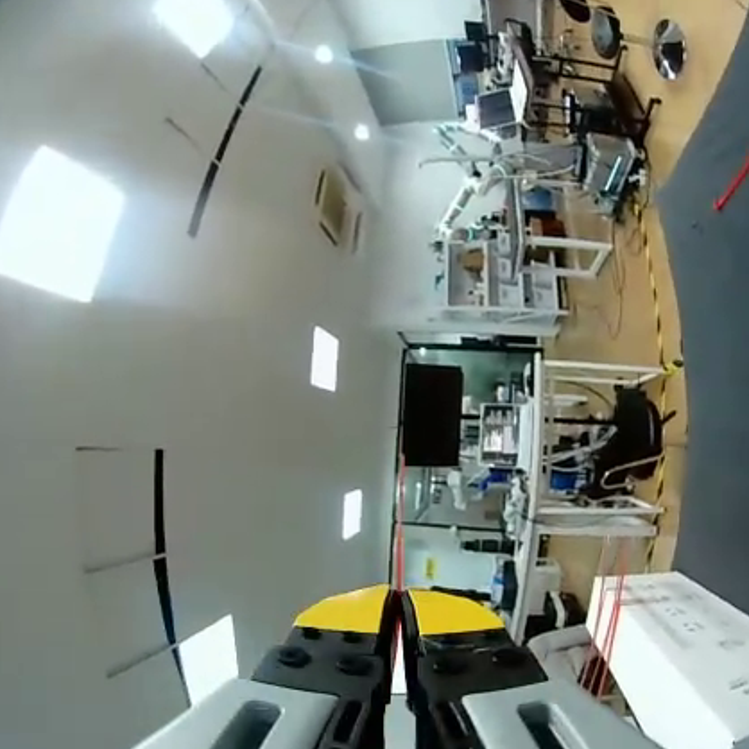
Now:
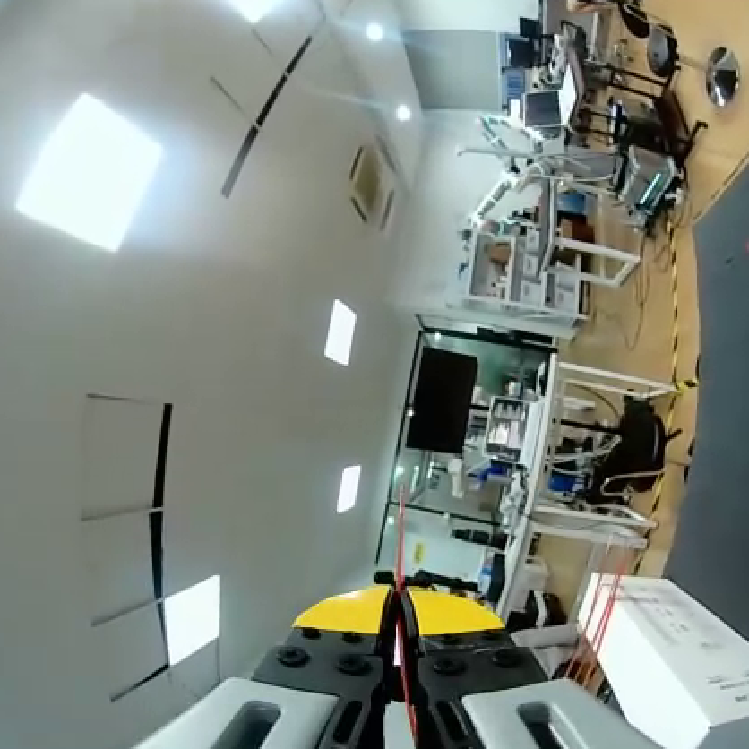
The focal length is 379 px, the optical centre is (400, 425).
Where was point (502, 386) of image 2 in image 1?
[491, 392]
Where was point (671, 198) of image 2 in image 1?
[634, 180]
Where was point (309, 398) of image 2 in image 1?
[300, 429]
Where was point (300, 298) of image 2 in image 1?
[279, 329]
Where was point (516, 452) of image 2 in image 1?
[513, 457]
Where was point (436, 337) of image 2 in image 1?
[421, 352]
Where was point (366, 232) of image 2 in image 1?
[338, 255]
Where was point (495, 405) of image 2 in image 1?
[486, 413]
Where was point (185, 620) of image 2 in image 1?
[202, 664]
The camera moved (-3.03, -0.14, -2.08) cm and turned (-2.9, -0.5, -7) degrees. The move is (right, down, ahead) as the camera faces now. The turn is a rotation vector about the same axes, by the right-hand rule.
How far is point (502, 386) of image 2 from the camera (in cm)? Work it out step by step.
Same point in image 1: (491, 392)
Lens distortion: small
Corrected for the turn = (491, 392) rotated by (2.9, 0.5, 7) degrees = (500, 384)
Shift in x = 500 - 502 = -2 px, too small to triangulate
Estimated depth ~ 573.8 cm
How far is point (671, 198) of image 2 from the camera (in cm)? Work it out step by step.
Same point in image 1: (634, 180)
Lens distortion: too large to triangulate
Estimated depth ~ 151.3 cm
